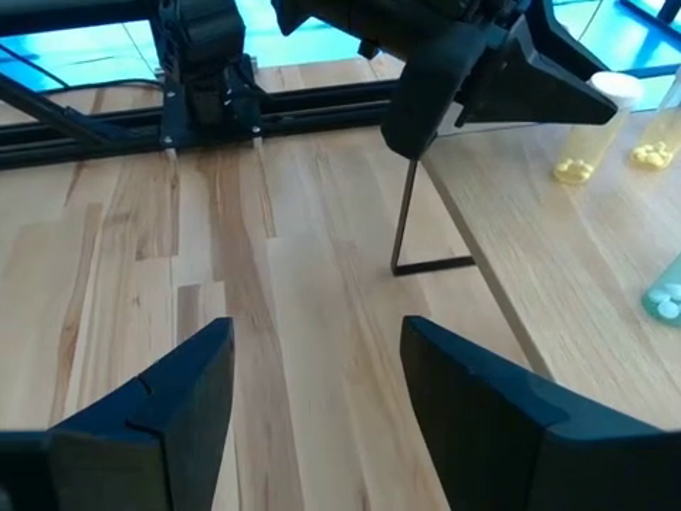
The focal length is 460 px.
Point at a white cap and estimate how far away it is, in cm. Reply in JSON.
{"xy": [617, 85], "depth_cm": 26.2}
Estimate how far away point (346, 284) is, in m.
0.426
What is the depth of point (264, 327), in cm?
40.0
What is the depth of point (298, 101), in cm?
60.5
